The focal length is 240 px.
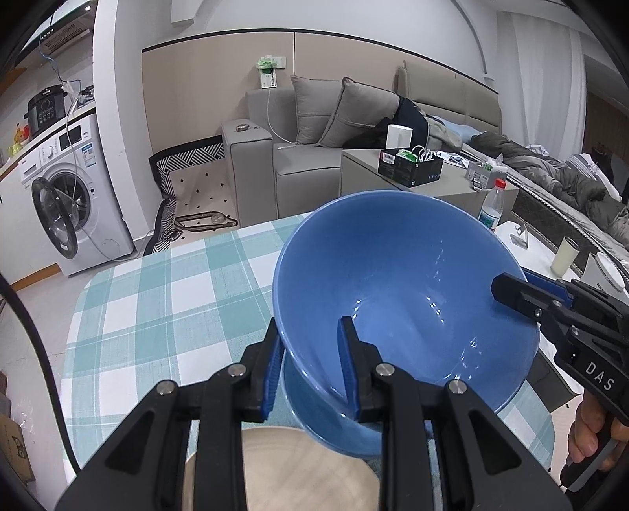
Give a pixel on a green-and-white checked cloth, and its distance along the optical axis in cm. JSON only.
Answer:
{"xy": [165, 299], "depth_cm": 35.1}

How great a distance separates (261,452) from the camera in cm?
18.7

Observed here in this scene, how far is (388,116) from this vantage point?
1.201 m

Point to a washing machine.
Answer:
[67,204]

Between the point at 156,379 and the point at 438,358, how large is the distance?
328 mm

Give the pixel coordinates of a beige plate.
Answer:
(283,468)

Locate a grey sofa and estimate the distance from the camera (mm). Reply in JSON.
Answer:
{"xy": [299, 157], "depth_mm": 1174}

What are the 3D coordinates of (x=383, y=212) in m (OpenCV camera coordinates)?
(0.055, -0.038, 0.179)

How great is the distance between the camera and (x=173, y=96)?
3.619 ft

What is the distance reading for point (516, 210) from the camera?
3.518 ft

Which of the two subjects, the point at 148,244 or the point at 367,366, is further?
the point at 148,244

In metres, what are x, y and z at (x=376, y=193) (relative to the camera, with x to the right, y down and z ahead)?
(0.048, -0.050, 0.172)

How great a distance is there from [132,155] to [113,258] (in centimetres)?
59.4

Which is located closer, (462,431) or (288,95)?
(462,431)

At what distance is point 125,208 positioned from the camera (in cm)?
98.1

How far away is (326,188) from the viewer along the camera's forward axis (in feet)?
3.653

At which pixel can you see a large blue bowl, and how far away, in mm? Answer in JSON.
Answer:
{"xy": [405, 287], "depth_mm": 192}

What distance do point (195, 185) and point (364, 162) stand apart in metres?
1.346

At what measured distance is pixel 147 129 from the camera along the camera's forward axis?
3.739 feet

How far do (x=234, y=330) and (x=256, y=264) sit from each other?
0.139m

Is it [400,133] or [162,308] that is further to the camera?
[400,133]

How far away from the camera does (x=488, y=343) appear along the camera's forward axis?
130 mm
